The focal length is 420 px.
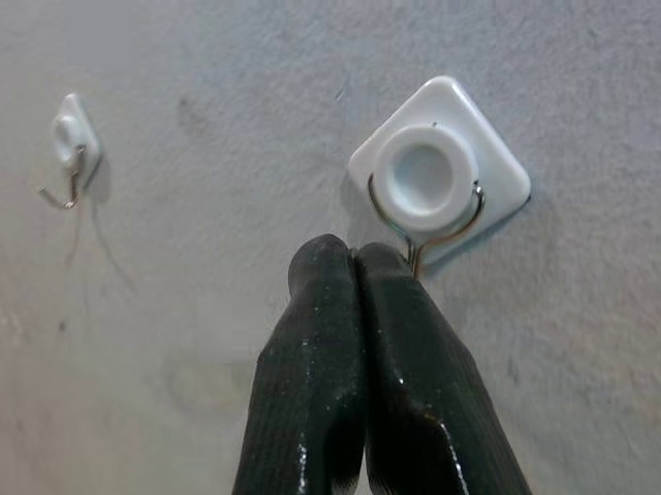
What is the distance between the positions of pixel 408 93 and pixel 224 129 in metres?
0.08

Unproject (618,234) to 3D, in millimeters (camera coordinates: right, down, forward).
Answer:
(70, -2, 100)

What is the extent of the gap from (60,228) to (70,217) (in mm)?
22

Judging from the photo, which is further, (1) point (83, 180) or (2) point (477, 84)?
(1) point (83, 180)

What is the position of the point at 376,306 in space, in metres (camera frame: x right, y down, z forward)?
(0.008, 0.011, 0.072)

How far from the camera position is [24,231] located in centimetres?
33.7

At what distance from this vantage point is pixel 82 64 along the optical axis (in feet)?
0.75

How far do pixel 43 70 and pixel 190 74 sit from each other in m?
0.14

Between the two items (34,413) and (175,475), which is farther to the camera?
(34,413)

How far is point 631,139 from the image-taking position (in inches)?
3.75

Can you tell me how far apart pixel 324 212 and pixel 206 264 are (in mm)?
79

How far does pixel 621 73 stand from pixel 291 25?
0.10 meters

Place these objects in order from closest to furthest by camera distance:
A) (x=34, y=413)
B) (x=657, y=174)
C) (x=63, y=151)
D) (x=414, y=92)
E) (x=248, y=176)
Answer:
(x=657, y=174) < (x=414, y=92) < (x=248, y=176) < (x=63, y=151) < (x=34, y=413)

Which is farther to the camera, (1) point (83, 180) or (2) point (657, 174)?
(1) point (83, 180)

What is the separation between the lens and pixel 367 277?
9.0cm

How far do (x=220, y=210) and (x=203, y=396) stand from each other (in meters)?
0.11

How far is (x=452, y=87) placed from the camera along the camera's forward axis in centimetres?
11.4

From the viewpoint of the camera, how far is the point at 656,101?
3.60 inches

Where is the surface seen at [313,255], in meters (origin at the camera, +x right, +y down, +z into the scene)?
(-0.003, 0.003, 0.100)

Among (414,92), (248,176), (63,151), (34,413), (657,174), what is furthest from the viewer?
(34,413)

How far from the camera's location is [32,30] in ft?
0.84

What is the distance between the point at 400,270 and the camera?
0.10 m

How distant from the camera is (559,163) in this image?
0.10 metres
